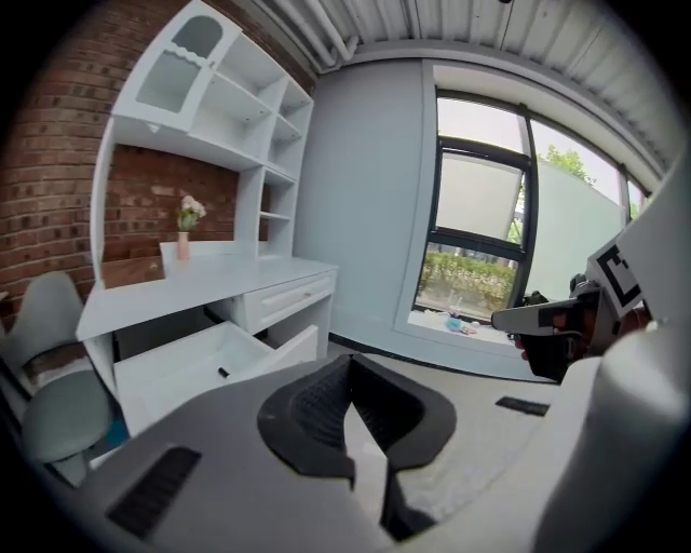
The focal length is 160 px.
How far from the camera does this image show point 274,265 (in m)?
0.753

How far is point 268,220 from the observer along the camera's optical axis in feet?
3.532

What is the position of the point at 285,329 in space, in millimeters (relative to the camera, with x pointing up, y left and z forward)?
(-440, 483, 1203)

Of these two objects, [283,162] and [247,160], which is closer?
[247,160]

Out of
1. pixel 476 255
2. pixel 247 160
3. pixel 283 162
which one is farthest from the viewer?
pixel 476 255

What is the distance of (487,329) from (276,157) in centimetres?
210.9

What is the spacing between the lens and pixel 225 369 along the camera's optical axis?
33.6 cm

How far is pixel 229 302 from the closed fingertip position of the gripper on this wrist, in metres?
0.490

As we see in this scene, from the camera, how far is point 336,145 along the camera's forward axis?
109.9 cm

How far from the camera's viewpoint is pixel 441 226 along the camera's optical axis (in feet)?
4.024

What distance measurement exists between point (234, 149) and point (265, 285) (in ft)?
2.117

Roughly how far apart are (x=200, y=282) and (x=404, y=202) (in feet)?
3.760

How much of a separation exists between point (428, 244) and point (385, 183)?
24.15 inches

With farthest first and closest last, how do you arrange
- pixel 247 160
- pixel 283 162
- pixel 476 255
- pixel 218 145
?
1. pixel 476 255
2. pixel 283 162
3. pixel 247 160
4. pixel 218 145

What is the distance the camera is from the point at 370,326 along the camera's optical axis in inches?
48.82

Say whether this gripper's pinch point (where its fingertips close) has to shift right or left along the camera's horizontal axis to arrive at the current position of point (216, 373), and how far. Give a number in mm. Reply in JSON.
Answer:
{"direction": "left", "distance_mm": 353}

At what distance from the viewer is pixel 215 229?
0.811 metres

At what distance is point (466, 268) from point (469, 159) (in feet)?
3.118

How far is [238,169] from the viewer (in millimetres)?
740

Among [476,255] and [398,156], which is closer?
[398,156]

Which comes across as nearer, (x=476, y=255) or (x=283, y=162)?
(x=283, y=162)

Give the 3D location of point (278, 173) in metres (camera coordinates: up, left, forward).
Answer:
(0.574, 0.392, 0.803)

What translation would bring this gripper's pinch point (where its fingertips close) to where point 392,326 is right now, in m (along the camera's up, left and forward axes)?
(-0.344, -0.334, 1.066)

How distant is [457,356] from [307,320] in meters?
1.146

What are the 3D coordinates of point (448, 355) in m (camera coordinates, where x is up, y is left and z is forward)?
(-0.616, -0.763, 1.038)

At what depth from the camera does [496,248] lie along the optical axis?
105.3cm

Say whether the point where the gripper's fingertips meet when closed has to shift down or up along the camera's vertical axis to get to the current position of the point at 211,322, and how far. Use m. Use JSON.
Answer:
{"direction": "down", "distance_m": 0.133}
